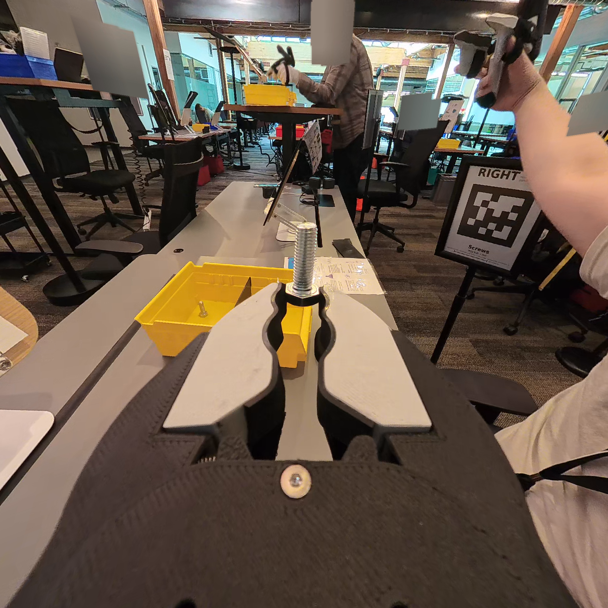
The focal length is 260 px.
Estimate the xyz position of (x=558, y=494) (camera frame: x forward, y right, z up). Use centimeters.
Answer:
(31.2, 31.1, -23.2)

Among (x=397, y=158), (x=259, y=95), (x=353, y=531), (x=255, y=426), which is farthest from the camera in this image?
(x=397, y=158)

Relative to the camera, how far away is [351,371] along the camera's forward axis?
0.078m

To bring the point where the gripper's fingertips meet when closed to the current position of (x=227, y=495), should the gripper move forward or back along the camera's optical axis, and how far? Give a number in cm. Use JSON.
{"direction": "back", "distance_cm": 9.6}

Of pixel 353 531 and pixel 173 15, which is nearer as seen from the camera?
pixel 353 531

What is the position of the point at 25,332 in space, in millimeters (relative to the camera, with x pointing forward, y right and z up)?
(336, -367, -38)

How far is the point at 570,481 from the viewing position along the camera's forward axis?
0.294 meters

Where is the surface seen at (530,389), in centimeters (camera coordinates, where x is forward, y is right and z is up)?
(132.2, 117.6, -44.1)

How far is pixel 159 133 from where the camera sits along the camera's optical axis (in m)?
3.869

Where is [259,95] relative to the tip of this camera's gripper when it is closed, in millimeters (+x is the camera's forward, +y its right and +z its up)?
(1493, -287, 1329)

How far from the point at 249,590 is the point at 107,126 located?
141.55 inches

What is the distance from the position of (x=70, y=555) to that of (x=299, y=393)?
417mm

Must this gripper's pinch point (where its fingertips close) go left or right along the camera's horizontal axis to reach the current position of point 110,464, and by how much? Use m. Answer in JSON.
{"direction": "left", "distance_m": 0.042}

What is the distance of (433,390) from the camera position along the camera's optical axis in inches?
2.85

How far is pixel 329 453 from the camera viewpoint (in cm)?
36.6

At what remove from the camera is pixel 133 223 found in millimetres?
2758

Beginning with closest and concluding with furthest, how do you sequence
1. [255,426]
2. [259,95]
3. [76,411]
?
[255,426] → [76,411] → [259,95]

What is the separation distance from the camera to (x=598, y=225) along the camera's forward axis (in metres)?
0.382

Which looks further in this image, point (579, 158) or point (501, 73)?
point (501, 73)

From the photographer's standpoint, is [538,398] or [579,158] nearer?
[579,158]

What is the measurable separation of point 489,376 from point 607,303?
1864 millimetres

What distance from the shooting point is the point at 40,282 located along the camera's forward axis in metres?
1.901

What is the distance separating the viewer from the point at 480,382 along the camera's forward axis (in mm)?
609

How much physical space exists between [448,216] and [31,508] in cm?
107.3

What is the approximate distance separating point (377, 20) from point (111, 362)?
6835 millimetres

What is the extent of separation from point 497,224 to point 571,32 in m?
7.108

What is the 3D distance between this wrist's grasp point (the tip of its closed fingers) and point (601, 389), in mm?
406
